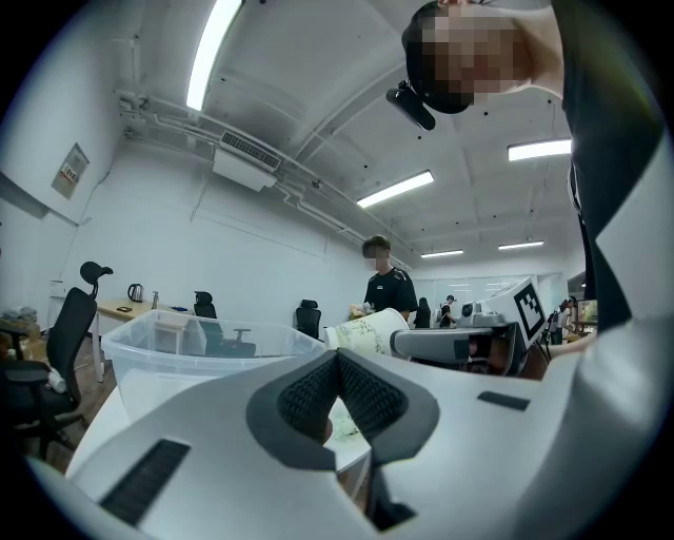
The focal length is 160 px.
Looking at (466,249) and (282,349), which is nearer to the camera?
(282,349)

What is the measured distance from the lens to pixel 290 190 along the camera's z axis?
8.253 ft

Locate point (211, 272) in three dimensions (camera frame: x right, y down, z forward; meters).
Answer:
(-2.006, 0.047, 2.142)

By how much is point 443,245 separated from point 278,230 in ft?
18.292

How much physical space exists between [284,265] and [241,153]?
2053 mm

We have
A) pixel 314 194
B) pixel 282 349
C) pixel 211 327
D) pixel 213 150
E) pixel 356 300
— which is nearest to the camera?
pixel 211 327

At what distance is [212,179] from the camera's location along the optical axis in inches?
83.49

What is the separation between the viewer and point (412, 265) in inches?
239.53

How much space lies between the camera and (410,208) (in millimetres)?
3874

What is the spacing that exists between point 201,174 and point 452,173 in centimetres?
463.6

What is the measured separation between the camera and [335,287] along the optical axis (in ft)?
12.672

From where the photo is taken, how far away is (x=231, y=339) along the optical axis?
0.637 m

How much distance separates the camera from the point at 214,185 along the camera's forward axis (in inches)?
84.83

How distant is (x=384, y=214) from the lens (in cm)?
431.7

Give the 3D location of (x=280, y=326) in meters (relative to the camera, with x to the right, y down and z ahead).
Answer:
(-0.303, 0.304, 0.797)

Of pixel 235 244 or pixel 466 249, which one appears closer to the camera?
pixel 235 244

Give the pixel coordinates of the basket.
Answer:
(179,353)

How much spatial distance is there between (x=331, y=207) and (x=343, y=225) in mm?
564
